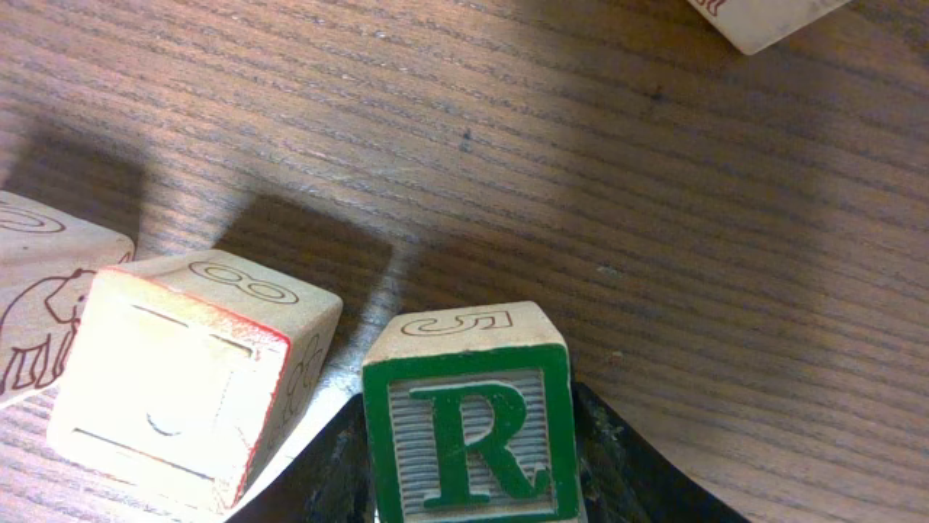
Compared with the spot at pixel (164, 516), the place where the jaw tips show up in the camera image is higher.
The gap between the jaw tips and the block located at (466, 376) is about 3cm.
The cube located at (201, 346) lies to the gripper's left.
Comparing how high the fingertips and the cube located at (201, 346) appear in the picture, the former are lower.
